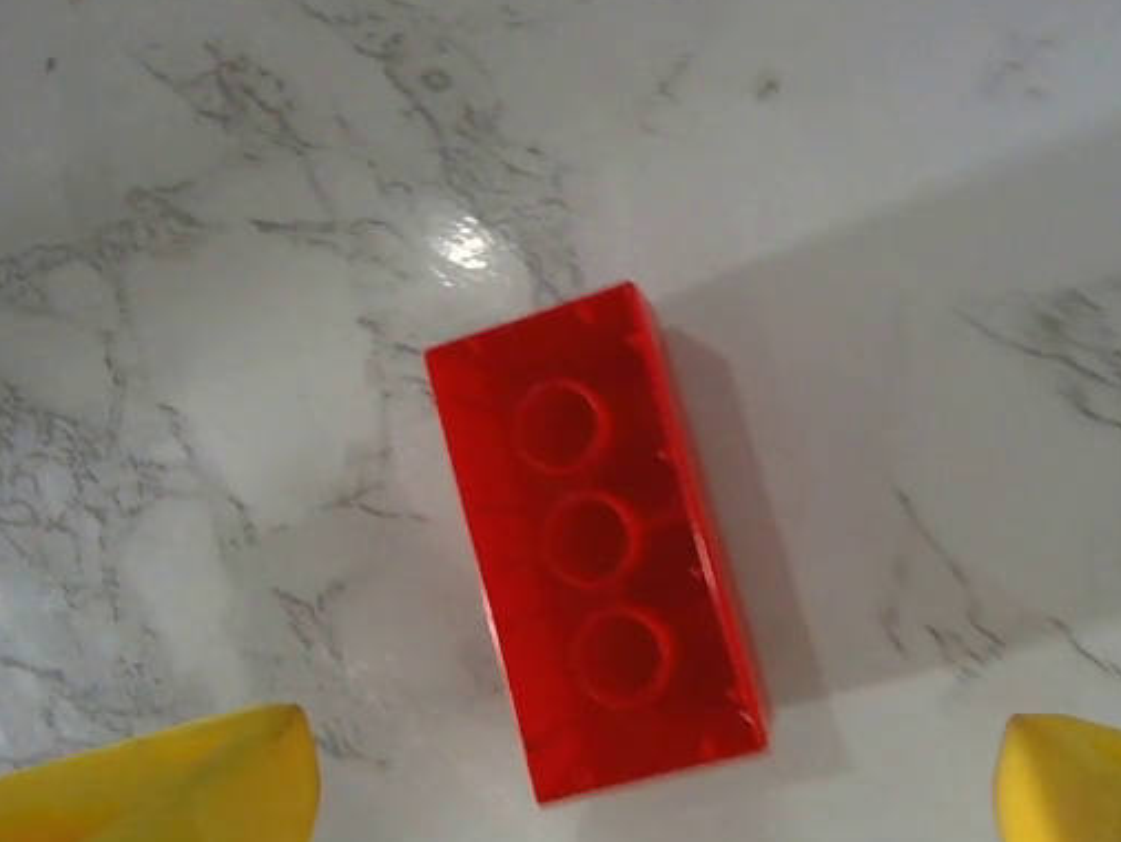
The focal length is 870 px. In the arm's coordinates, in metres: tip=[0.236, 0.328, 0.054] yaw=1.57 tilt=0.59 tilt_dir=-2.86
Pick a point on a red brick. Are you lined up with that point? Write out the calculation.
Red brick: at (597, 541)
Spot straight below the gripper: (685, 720)
Gap right in the picture ≈ -0.012 m
Gap up in the picture ≈ 0.023 m
Picture right, in the arm's axes = (cos(yaw), sin(yaw)) = (cos(1.57), sin(1.57)) = (0.001, 1.000)
Picture up, in the arm's axes = (-sin(yaw), cos(yaw)) = (-1.000, 0.001)
Move = gap right · picture right + gap up · picture up = -0.012 · (0.001, 1.000) + 0.023 · (-1.000, 0.001) = (-0.023, -0.012) m
Target = tip + move = (0.236, 0.328) + (-0.023, -0.012) = (0.213, 0.316) m
Length of the move = √((-0.023)² + (-0.012)²) = 0.026 m
Lined up (within 0.02 m)? 0.026 ≥ 0.02, so no
